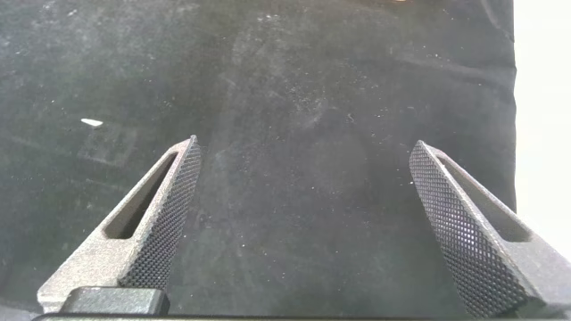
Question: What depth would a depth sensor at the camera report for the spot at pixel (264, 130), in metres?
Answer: Its depth is about 0.333m.

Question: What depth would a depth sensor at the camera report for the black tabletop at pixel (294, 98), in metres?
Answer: Its depth is about 0.346m.

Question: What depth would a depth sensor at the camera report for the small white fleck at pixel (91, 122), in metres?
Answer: Its depth is about 0.318m.

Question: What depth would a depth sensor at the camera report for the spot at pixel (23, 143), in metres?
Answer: Its depth is about 0.306m.

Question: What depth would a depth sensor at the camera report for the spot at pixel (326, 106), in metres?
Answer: Its depth is about 0.347m.

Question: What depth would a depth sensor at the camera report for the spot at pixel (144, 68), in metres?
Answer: Its depth is about 0.338m.

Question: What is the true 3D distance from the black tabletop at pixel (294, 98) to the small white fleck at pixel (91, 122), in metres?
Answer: The distance is about 0.230m.

